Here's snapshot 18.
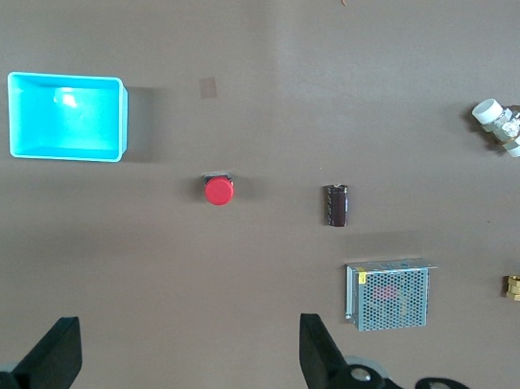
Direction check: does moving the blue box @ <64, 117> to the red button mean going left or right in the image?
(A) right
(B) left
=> (A)
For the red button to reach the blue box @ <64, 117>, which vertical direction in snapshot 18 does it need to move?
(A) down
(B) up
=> (B)
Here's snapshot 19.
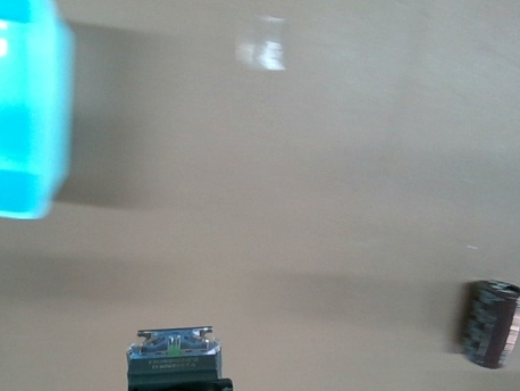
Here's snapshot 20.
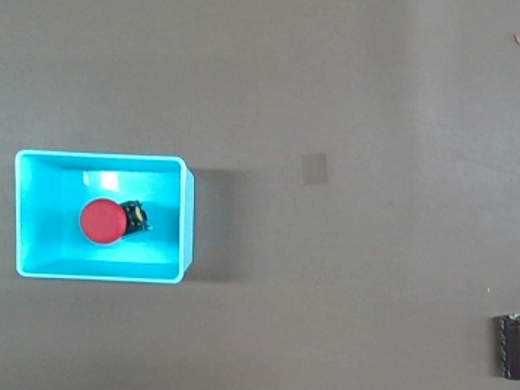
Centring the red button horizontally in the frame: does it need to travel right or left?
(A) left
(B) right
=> (B)
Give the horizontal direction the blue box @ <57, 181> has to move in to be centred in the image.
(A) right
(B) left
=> (A)
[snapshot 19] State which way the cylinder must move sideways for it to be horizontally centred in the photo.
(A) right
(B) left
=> (B)
